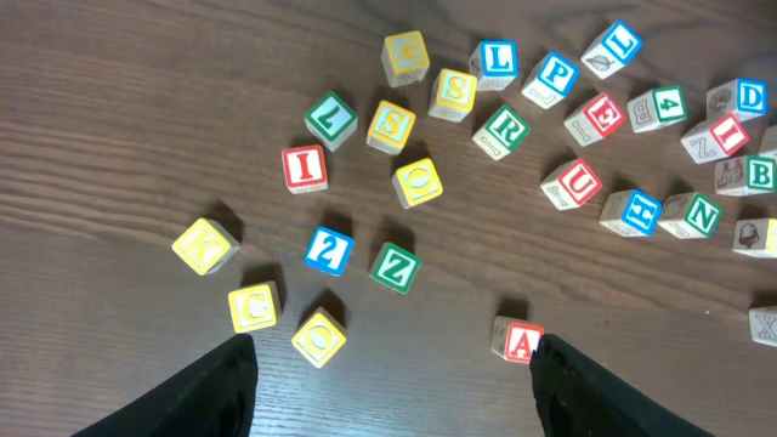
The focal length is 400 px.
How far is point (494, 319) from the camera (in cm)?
33.4
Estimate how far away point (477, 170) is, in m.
0.342
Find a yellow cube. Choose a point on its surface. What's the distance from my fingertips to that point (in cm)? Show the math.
Where the fingertips would meet: at (387, 358), depth ≈ 9.5 cm
Yellow cube: at (319, 339), depth ≈ 28.7 cm
Forward = object depth − fingertip depth = 28.7 − 9.5 = 19.2 cm
Right of the fingertips ≈ -5.1 cm
Down from the fingertips ≈ 5.4 cm
Straight-line distance = √(forward² + right² + down²) = √(19.2² + (-5.1)² + 5.4²) = 20.6 cm
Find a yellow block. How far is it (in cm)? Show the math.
Pixel: (406, 46)
Opposite edges: (403, 33), (411, 71)
Size in pixels = √((411 − 403)² + (71 − 33)²) = 39 px
Physical size ≈ 3.1 cm
Depth = focal length × physical size ÷ size in pixels = 400 × 3.1 ÷ 39 = 31.8 cm
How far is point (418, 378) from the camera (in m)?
0.323
